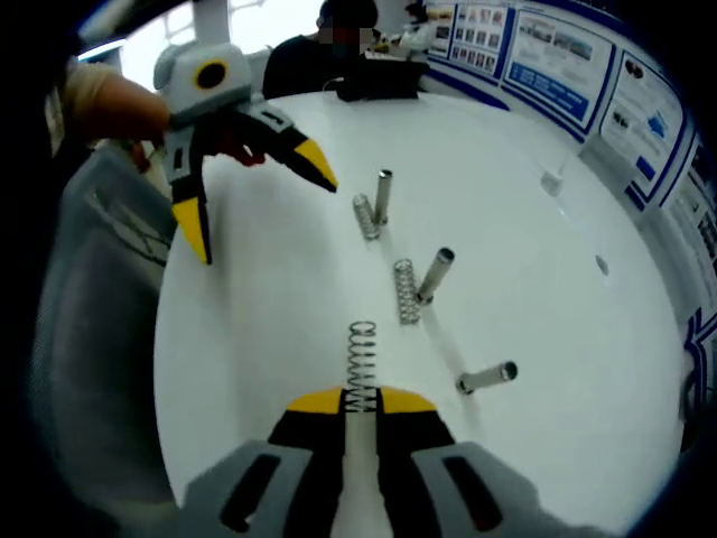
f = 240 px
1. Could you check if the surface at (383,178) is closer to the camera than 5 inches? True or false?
false
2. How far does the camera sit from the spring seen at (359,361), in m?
Depth: 0.160 meters.
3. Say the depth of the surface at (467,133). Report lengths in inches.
15.6 inches from the camera.
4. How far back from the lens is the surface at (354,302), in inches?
About 7.3 inches from the camera.
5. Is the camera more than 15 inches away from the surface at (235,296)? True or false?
false
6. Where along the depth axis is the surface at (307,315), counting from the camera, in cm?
Roughly 17.7 centimeters from the viewpoint.
